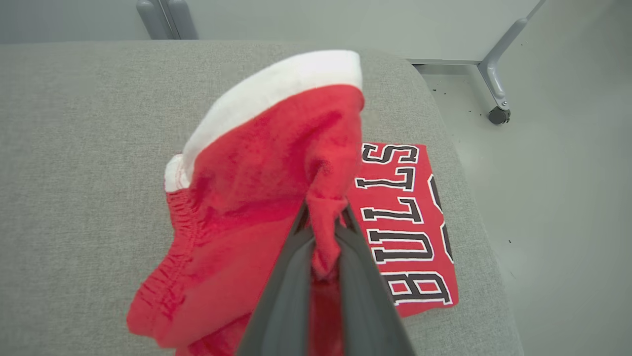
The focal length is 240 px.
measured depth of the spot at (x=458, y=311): 223 mm
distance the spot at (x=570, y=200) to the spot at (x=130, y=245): 1076 mm
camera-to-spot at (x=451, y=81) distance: 874 mm
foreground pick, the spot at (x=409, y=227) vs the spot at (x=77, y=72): the spot at (x=409, y=227)
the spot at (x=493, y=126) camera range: 808 mm
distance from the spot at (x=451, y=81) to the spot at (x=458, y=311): 886 mm
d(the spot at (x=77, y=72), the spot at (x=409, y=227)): 381 mm
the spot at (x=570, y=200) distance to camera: 719 mm
